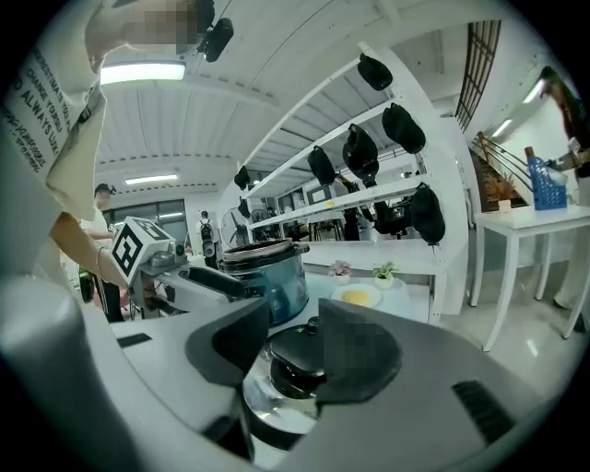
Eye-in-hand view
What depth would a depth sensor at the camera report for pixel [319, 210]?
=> 976 mm
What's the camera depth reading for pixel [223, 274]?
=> 224 mm
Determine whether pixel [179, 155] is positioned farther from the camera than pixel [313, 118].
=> Yes
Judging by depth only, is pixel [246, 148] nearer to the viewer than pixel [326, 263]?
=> No
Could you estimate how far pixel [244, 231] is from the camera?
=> 2521 mm
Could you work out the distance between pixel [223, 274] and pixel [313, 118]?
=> 1475 mm
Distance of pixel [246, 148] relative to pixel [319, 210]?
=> 2999 mm
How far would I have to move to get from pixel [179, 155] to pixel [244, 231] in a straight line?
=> 2361 mm
